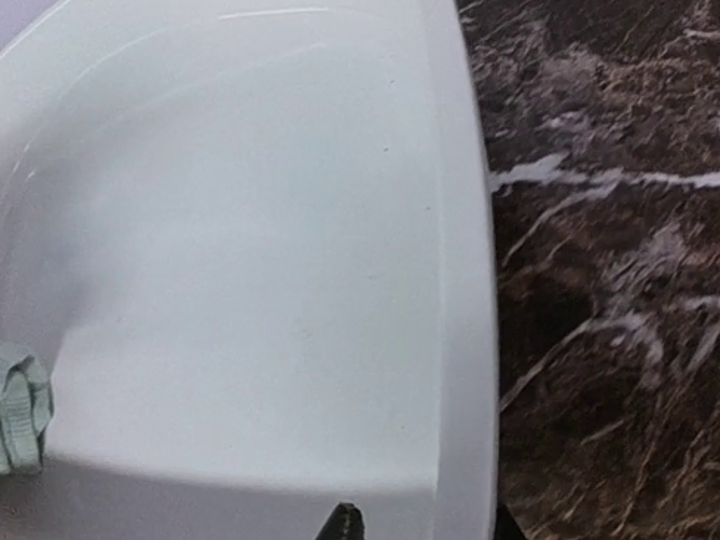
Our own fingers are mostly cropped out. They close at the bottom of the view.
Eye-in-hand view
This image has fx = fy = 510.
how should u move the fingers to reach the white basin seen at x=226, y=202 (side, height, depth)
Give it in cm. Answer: Left by 8.2 cm; up by 2.5 cm; forward by 13.4 cm.
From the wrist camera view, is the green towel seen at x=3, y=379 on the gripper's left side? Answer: Yes.
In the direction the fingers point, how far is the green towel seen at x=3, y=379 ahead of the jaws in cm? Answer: Approx. 6.9 cm.
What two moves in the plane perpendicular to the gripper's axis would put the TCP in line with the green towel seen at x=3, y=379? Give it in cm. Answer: Left by 18.5 cm; down by 3.0 cm.
